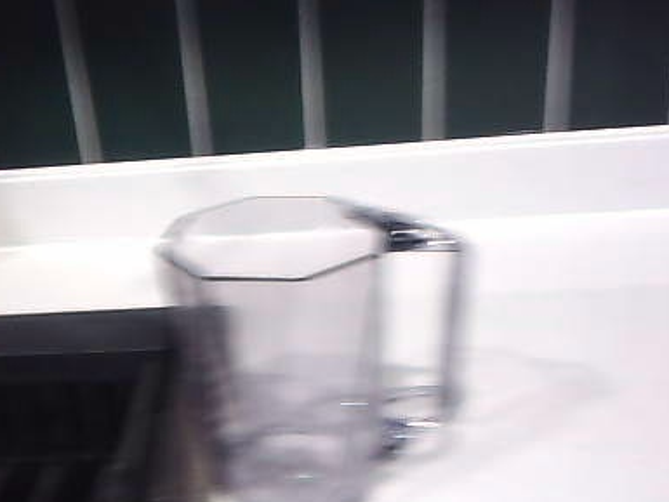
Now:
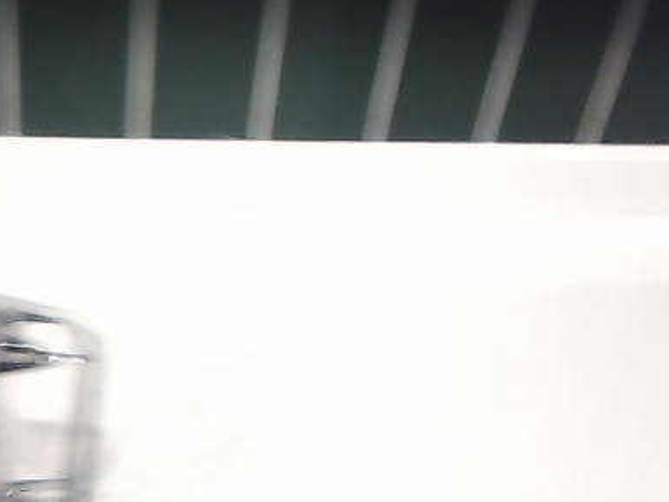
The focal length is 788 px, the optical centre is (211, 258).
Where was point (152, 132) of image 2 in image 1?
[446, 134]
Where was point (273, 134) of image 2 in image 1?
[572, 125]
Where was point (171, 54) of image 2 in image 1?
[465, 59]
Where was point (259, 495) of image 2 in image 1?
[620, 420]
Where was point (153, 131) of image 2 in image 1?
[448, 133]
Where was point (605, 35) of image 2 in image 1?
out of view
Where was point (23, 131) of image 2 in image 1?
[330, 143]
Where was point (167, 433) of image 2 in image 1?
[511, 374]
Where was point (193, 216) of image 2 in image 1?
[491, 212]
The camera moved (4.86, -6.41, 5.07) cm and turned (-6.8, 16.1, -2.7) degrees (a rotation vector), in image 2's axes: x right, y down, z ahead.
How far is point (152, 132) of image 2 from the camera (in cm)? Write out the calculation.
Same point in image 1: (446, 134)
Lens distortion: small
With the camera's turn undone = (446, 134) rotated by (6.8, -16.1, 2.7) degrees = (228, 49)
Disparity in y = 49 - 132 = -83 px
Pixels from centre = 49 - 258 = -209 px
Depth = (focal length * move down - pixels from centre * move ahead) / disparity = (788 * (-6.41) - (-209) * 5.07) / (-83) = (-5051.08 - (-1059.63)) / (-83) = -3991.45 / (-83) = 48.1 cm
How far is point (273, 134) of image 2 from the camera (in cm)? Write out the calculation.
Same point in image 1: (572, 125)
Lens distortion: small
With the camera's turn undone = (572, 125) rotated by (6.8, -16.1, 2.7) degrees = (342, 53)
Disparity in y = 53 - 134 = -81 px
Pixels from centre = 53 - 258 = -205 px
Depth = (focal length * move down - pixels from centre * move ahead) / disparity = (788 * (-6.41) - (-205) * 5.07) / (-81) = (-5051.08 - (-1039.35)) / (-81) = -4011.73 / (-81) = 49.5 cm
